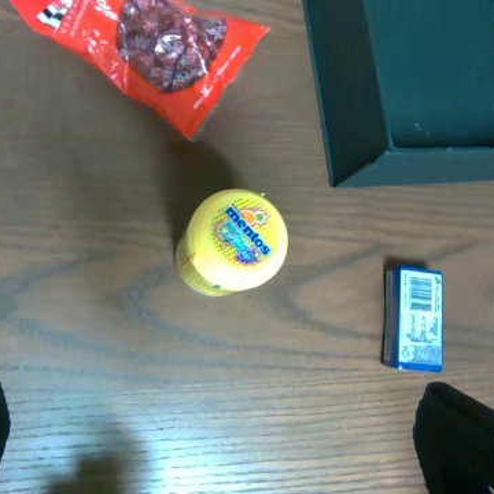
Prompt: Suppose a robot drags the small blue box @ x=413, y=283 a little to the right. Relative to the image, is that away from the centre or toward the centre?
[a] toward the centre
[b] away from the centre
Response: [b]

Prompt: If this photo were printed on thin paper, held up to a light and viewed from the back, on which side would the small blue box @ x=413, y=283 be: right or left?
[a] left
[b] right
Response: [a]

